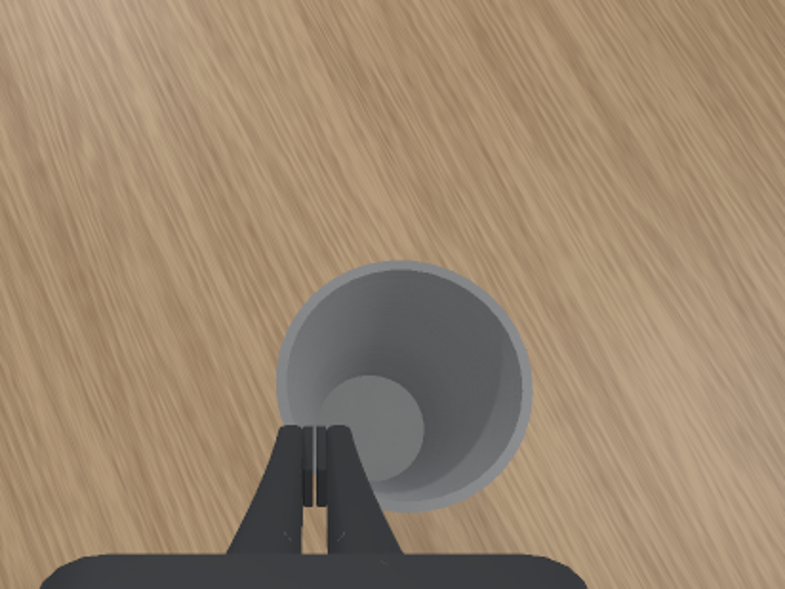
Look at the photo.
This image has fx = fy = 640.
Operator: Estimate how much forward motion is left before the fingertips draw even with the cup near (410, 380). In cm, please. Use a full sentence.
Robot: Counting only the direction the gripper points, the cup near (410, 380) is ahead of the jaw tips by 9.6 centimetres.
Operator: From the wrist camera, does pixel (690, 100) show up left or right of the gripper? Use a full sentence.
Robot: With the gripper as reference, pixel (690, 100) sits to the right.
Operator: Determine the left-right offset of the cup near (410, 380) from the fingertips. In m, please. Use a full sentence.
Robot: The left/right displacement of the cup near (410, 380) relative to the tool tip is 0.039 metres to the right.
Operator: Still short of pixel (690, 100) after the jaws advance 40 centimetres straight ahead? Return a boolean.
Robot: False
